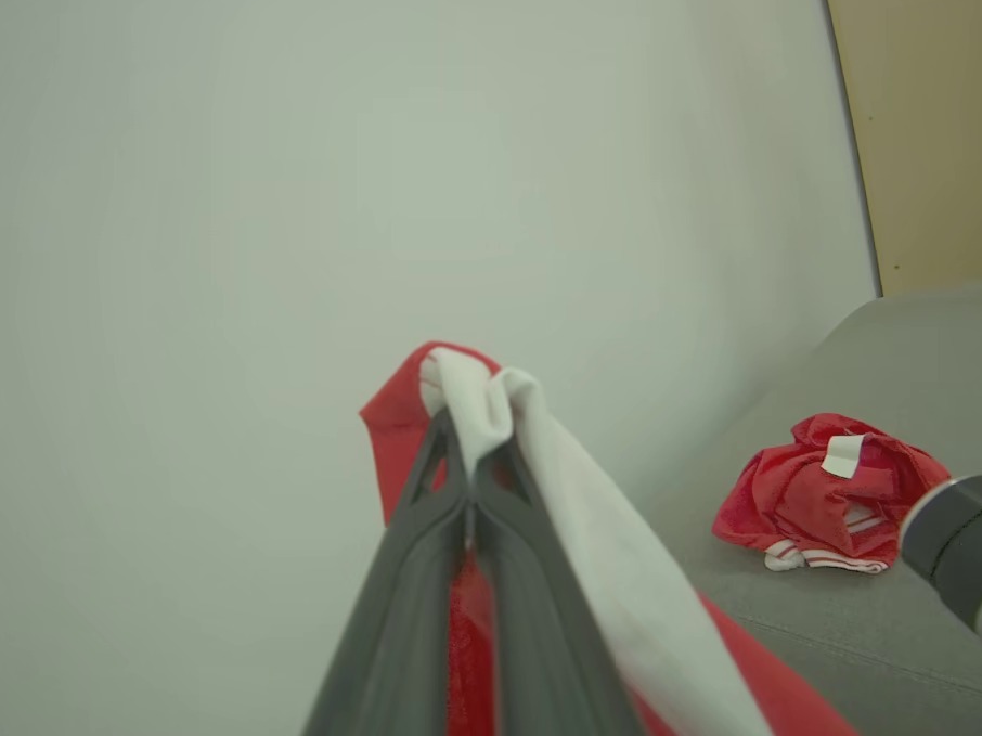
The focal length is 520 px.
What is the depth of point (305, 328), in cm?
65.6
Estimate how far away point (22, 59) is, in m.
0.480
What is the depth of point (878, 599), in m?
0.443
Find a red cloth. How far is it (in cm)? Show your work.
Position in the image: (792, 502)
Endpoints: (805, 554), (867, 425)
Span in pixels = sqrt((867 - 805)^2 + (554 - 425)^2) = 143 px
True span ≈ 13.5 cm
Distance = focal length * true span / span in pixels = 520 * 13.5 / 143 = 49.1 cm
